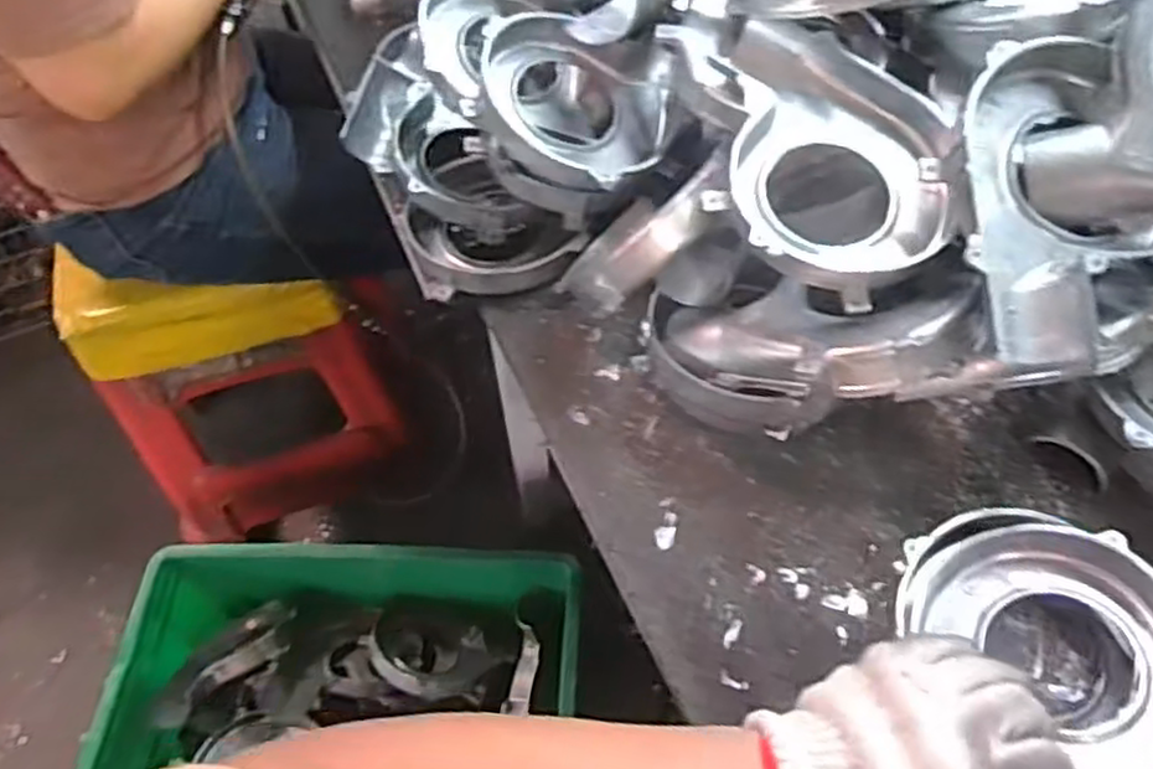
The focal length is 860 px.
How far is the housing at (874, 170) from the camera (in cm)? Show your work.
Opposite edges: (846, 49), (846, 308)
True span ≈ 16.4 cm
Span in the image = 308 - 49 = 259 px
Depth = focal length × true span / span in the image = 860 × 16.4 / 259 = 54.5 cm
